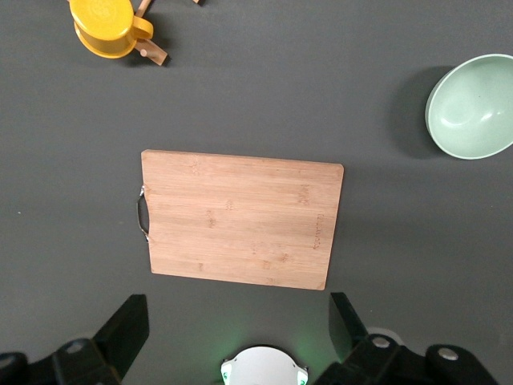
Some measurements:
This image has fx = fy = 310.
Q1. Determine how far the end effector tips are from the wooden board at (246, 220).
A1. 37.3 centimeters

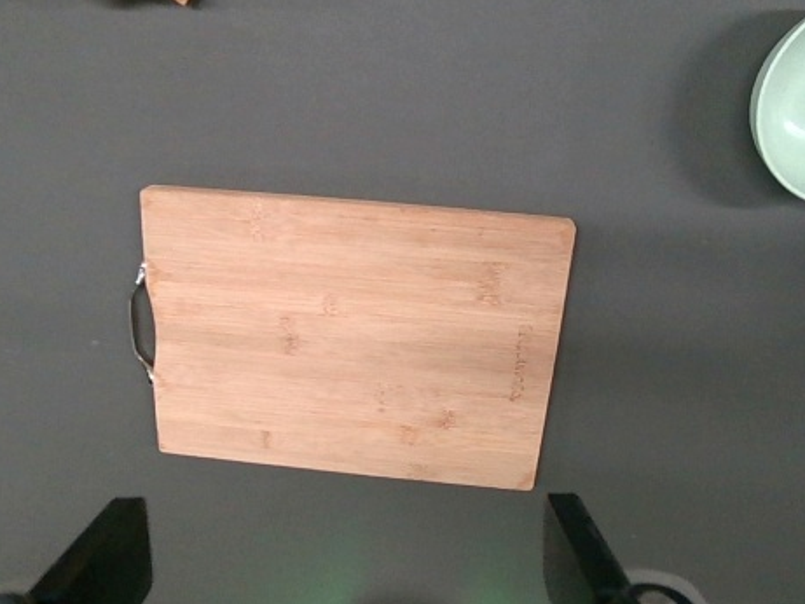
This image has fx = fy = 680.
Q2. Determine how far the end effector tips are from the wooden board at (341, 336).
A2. 38.2 centimeters

